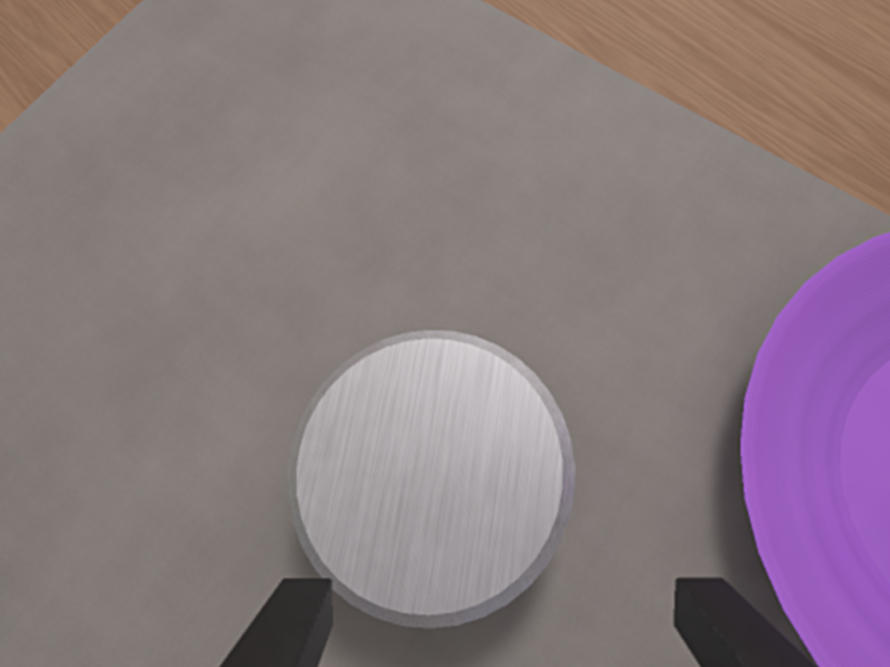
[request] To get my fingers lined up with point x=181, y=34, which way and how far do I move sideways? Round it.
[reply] 14 centimeters to the left
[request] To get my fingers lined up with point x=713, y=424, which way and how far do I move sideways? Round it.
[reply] 8 centimeters to the right
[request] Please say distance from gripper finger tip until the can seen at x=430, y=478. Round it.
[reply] 6 centimeters
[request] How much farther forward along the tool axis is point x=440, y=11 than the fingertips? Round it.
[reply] 16 centimeters
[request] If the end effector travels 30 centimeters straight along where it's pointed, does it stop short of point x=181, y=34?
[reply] nope
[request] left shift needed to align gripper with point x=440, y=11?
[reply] yep
